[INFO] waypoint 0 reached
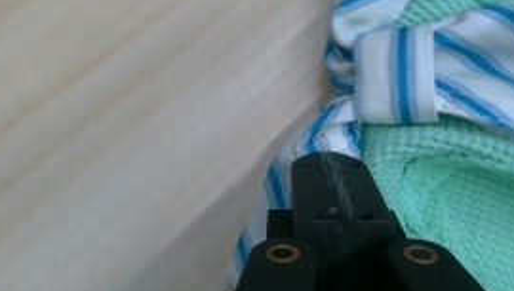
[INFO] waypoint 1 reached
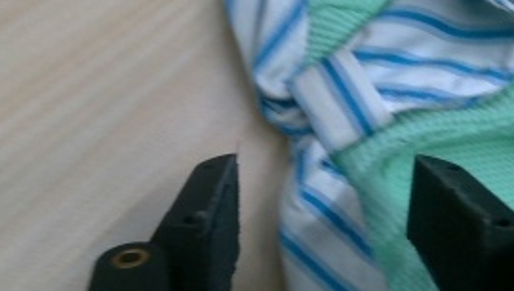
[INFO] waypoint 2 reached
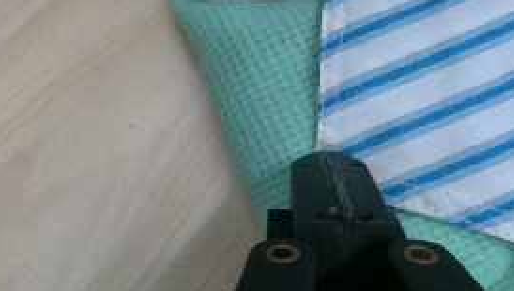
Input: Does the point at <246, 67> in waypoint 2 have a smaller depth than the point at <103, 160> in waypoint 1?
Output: yes
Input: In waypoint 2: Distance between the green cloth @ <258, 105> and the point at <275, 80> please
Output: 0.007 metres
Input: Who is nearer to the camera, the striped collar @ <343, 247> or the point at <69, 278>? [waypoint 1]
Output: the striped collar @ <343, 247>
